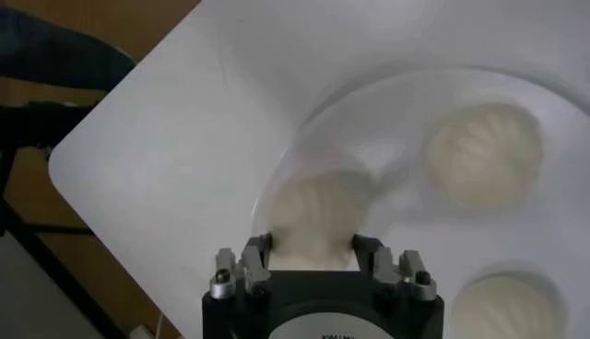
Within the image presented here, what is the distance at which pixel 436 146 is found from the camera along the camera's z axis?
0.807ft

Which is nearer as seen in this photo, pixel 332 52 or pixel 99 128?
pixel 332 52

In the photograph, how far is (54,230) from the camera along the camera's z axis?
91.2 cm

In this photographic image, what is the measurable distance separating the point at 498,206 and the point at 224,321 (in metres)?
0.23

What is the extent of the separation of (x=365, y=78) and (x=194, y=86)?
0.493 ft

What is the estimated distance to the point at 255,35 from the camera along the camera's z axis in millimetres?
259

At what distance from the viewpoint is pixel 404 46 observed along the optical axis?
0.25 m

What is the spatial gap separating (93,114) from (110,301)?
1257mm

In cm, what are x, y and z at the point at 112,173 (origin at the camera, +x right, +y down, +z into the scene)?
(-17.9, 0.3, 28.9)

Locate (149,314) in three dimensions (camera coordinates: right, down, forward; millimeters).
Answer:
(-606, 586, 1220)

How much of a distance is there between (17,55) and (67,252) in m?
0.86

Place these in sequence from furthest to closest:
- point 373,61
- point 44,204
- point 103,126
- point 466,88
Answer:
point 44,204
point 103,126
point 373,61
point 466,88

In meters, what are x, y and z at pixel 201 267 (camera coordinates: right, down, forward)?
(-0.095, 0.095, 0.294)

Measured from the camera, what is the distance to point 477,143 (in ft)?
0.76

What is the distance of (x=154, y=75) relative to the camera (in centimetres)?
27.1

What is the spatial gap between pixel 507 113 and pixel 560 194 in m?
0.08

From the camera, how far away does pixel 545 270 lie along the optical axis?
0.847 ft

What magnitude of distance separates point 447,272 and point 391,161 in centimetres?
11.3

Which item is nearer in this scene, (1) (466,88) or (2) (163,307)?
(1) (466,88)

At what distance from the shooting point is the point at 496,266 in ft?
0.86

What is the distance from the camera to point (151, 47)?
3.412 ft

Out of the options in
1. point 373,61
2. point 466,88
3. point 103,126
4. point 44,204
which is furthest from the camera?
point 44,204
